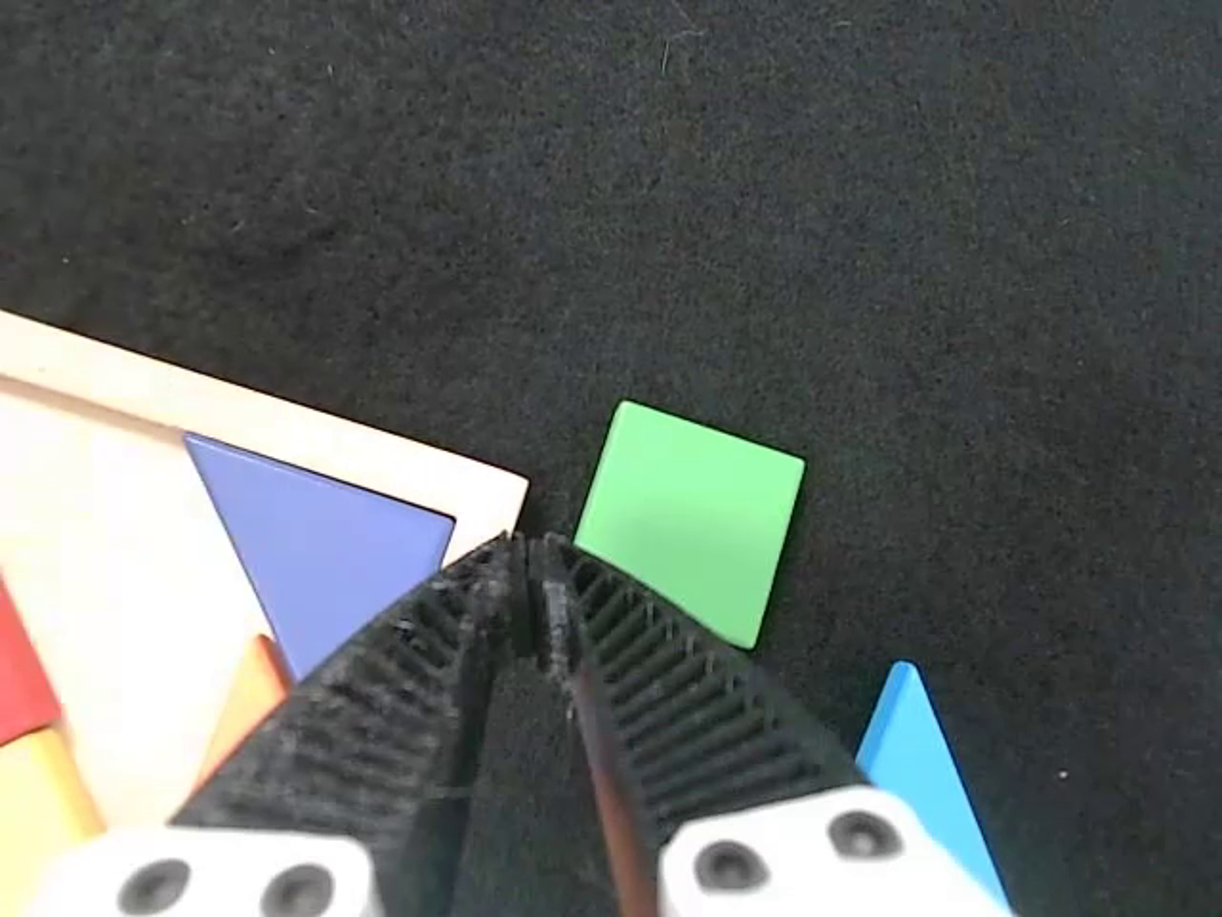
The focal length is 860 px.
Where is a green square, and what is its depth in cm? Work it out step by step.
Pixel: (690, 507)
Edges: (590, 492), (777, 554)
Size in pixels = √((777 − 590)² + (554 − 492)²) = 197 px
Actual size ≈ 3.5 cm
Distance from the camera = focal length × actual size ÷ size in pixels = 860 × 3.5 ÷ 197 = 15.3 cm
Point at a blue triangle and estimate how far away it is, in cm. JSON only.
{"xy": [329, 549], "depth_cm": 14.8}
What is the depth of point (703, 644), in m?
0.107
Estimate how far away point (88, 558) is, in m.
0.149
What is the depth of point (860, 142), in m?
0.177
